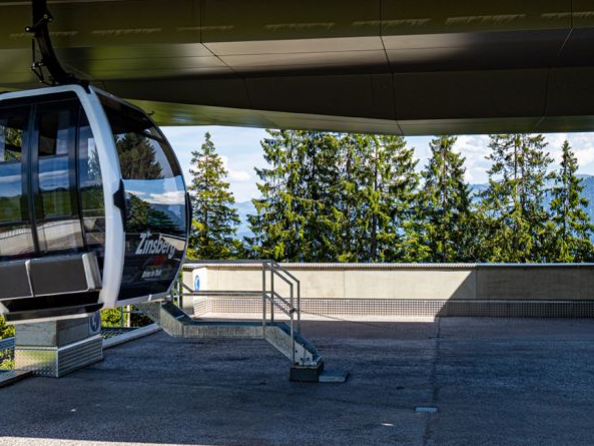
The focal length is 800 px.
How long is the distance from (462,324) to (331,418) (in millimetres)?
8675

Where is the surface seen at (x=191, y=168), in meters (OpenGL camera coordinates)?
(-7.88, 4.06, -59.99)

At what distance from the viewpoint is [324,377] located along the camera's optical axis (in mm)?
10446

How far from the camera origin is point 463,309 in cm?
1803

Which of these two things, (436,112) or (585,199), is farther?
(585,199)

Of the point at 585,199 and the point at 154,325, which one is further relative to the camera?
the point at 585,199

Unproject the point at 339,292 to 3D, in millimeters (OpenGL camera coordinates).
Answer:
(976, -1599, -18594)

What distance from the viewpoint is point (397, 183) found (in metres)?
55.1

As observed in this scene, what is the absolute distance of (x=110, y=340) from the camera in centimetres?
1378

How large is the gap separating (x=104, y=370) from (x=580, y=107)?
25.9ft

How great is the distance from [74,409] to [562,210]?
51.9m

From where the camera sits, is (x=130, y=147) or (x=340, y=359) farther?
(x=340, y=359)

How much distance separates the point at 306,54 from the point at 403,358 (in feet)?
16.7

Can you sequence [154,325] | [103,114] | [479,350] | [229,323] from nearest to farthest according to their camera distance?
[103,114]
[229,323]
[479,350]
[154,325]

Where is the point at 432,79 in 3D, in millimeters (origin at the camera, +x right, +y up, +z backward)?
(1930, 2044, -11386)

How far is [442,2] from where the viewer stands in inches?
331

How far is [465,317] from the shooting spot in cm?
1774

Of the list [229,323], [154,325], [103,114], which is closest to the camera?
[103,114]

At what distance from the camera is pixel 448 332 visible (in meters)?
15.2

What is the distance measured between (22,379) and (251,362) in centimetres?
327

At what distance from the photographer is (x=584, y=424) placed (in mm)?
7981

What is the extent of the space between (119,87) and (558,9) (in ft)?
21.5

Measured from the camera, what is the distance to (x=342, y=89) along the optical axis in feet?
37.9
